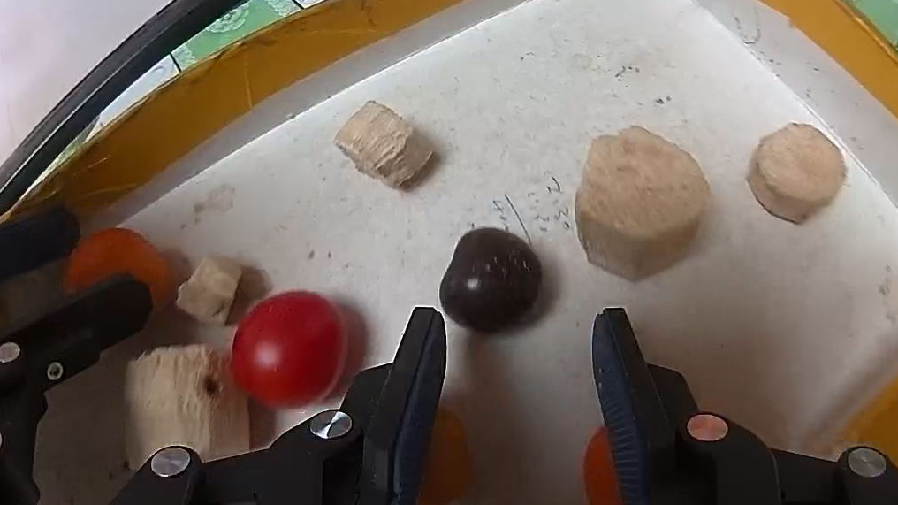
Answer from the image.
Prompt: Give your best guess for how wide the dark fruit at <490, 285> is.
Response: 2.3 centimeters

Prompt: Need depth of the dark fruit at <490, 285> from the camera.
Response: 12.9 centimeters

